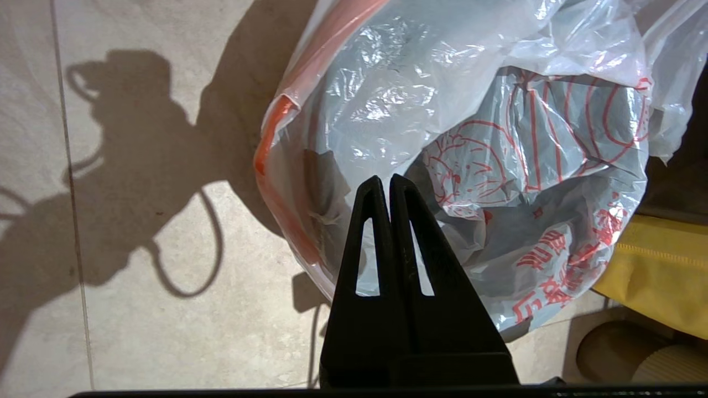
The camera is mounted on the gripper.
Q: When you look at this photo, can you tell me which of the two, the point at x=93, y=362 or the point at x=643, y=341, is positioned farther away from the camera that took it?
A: the point at x=643, y=341
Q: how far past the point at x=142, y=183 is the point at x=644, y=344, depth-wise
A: around 25.8 cm
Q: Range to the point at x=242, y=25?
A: around 39.1 cm
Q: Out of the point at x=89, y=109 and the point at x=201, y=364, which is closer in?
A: the point at x=89, y=109
